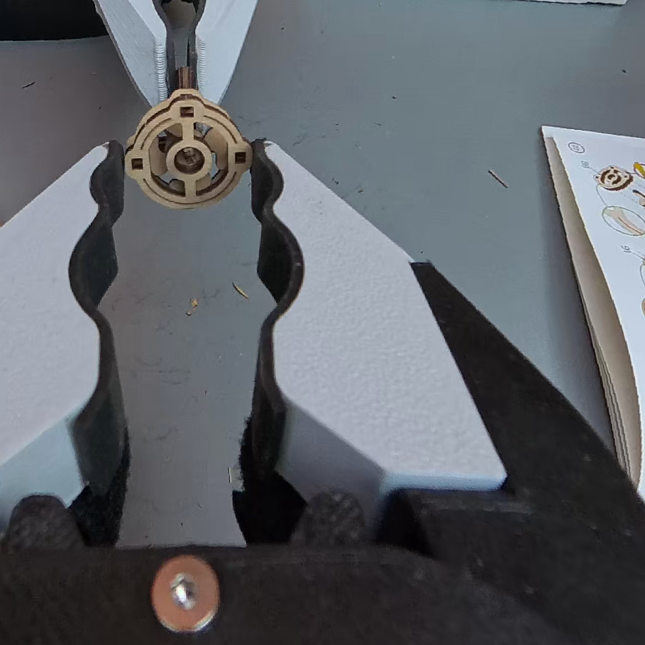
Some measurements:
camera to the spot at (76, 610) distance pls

0.052 m

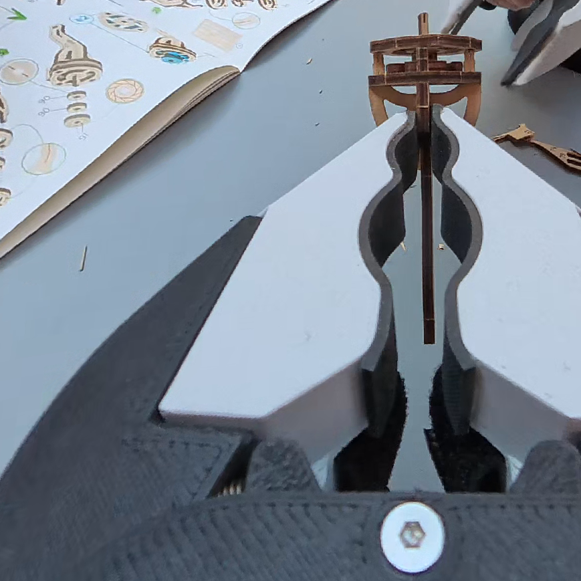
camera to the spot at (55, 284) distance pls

0.221 m

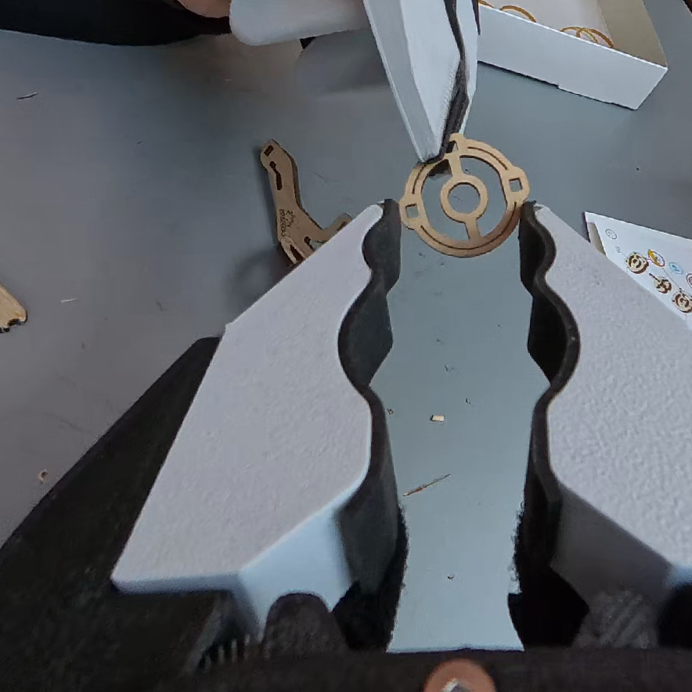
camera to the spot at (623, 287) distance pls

0.097 m

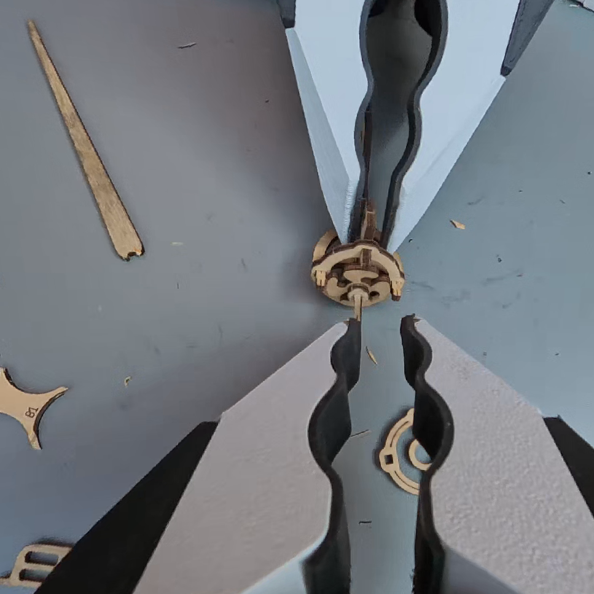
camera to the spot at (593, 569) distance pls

0.057 m

